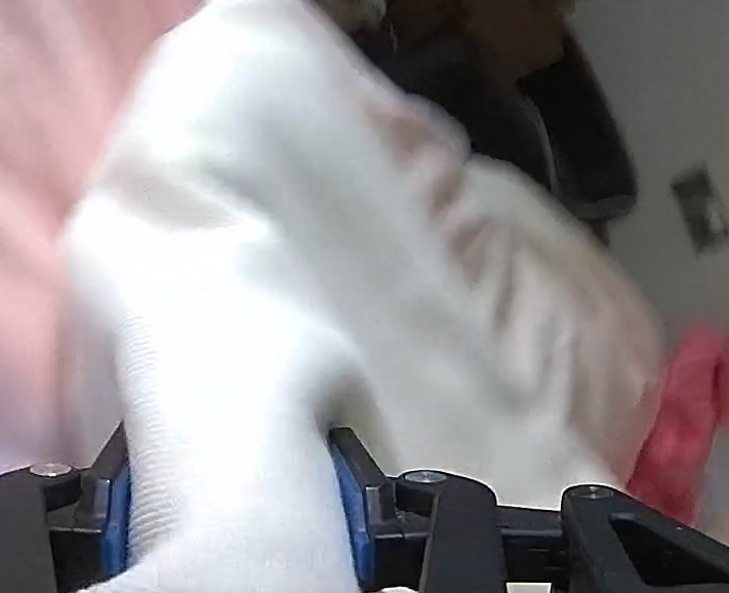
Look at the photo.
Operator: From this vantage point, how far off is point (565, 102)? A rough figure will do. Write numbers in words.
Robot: One hundred fifty-eight centimetres
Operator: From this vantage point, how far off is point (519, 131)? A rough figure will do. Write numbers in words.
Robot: One hundred thirteen centimetres
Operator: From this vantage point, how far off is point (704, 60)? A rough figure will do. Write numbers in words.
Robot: One hundred fifty-nine centimetres
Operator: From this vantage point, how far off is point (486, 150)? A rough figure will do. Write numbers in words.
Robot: One hundred twelve centimetres
